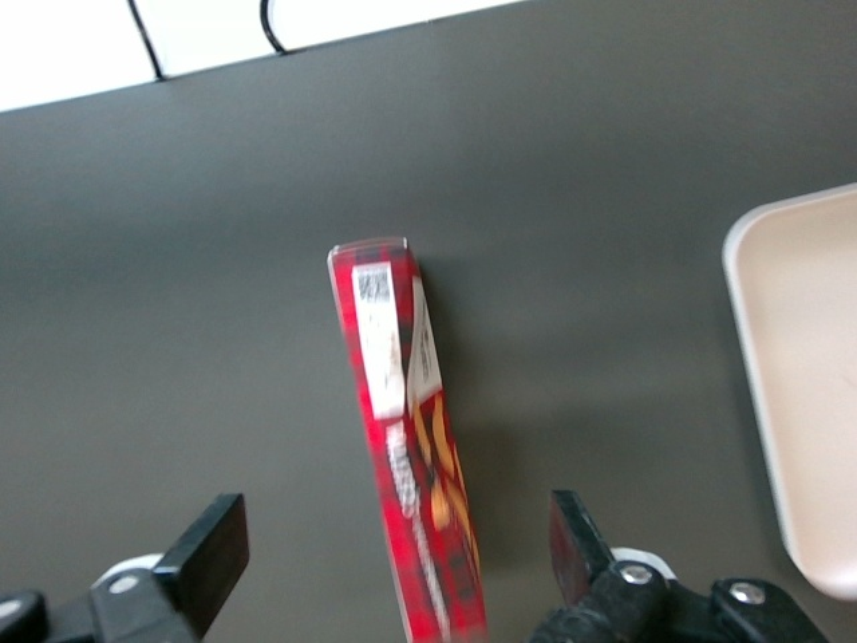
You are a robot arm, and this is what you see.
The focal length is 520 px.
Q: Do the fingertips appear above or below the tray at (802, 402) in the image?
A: Below.
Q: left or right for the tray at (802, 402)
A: Right.
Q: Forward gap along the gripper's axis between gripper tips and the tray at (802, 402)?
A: Around 0.189 m.
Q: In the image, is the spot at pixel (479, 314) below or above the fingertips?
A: Above.
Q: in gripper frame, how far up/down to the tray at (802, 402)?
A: Down 0.031 m.
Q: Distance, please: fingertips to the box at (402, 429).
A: Around 0.084 m.
